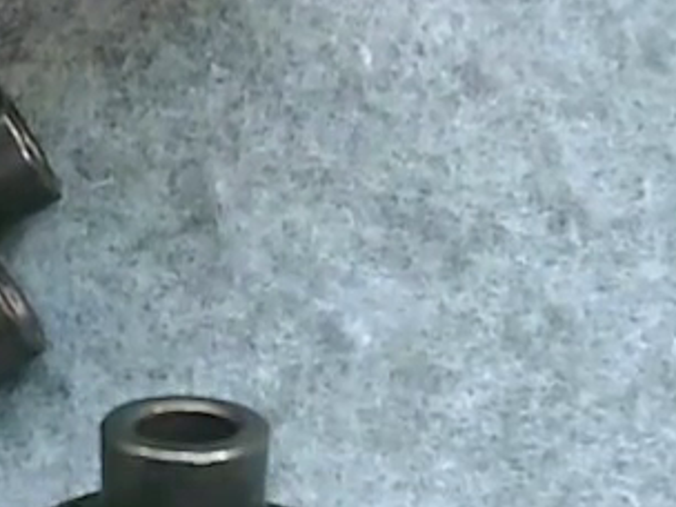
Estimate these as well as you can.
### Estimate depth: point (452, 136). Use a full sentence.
The z-distance from the camera to point (452, 136) is 15.2 centimeters.

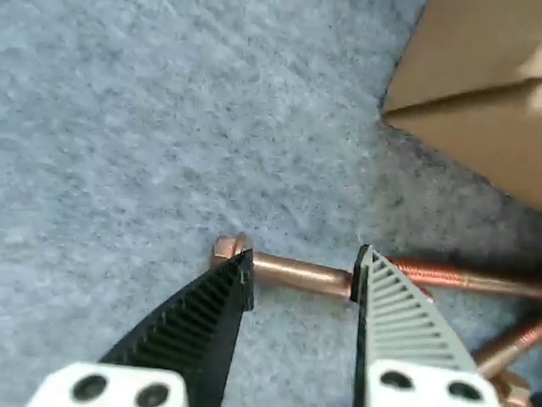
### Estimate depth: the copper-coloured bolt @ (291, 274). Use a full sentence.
The z-distance from the camera to the copper-coloured bolt @ (291, 274) is 12.6 centimeters.

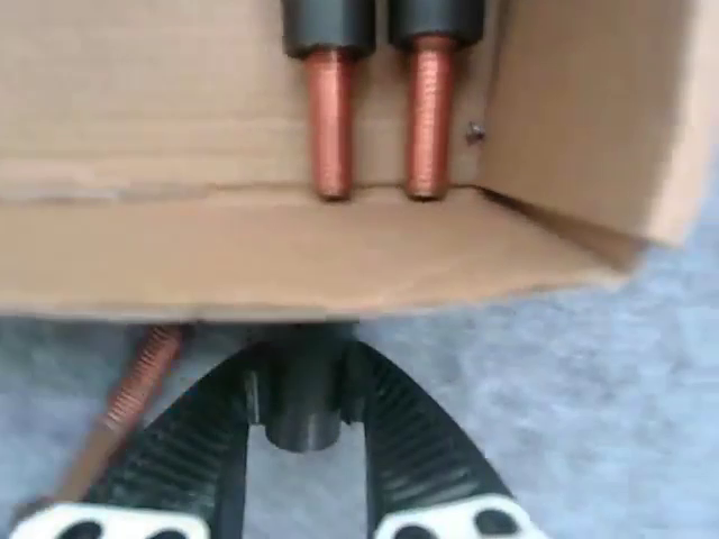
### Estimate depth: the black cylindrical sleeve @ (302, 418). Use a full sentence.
The z-distance from the camera to the black cylindrical sleeve @ (302, 418) is 11.0 centimeters.

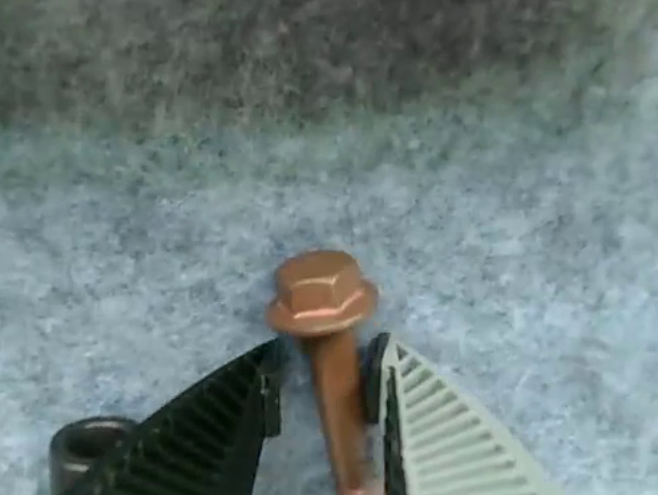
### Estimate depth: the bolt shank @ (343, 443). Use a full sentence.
The z-distance from the camera to the bolt shank @ (343, 443) is 11.4 centimeters.

